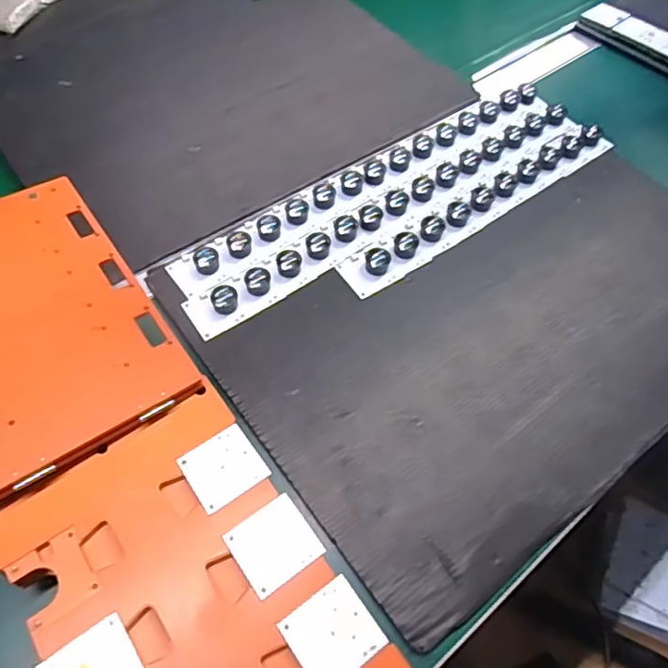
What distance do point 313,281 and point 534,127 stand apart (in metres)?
0.31

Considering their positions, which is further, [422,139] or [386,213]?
[422,139]

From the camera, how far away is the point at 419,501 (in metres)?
0.42

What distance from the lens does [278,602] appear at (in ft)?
1.15

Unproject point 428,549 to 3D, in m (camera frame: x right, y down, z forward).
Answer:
(0.063, 0.143, 0.402)

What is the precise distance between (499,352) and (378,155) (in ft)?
0.79

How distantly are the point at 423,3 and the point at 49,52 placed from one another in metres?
0.91

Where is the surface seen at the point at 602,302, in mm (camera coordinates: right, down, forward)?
(233, -28, 524)

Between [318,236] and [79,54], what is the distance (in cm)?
41.0

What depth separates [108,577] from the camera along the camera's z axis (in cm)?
35.2

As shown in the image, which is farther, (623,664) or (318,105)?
(623,664)

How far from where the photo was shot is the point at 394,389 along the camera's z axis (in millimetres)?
461

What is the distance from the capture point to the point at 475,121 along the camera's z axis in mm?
619

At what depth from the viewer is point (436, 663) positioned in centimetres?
37.0

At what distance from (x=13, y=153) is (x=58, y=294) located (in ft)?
0.79

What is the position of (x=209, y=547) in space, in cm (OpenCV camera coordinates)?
(-7.7, 13.1, 36.5)

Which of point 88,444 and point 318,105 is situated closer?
point 88,444

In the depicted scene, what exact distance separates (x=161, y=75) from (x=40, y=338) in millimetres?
409

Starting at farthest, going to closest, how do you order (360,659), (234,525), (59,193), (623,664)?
1. (623,664)
2. (59,193)
3. (234,525)
4. (360,659)

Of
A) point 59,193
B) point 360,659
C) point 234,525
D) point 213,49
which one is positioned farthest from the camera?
point 213,49

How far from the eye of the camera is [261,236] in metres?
0.53

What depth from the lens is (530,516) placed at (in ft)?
1.38

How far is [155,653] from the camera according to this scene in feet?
1.09
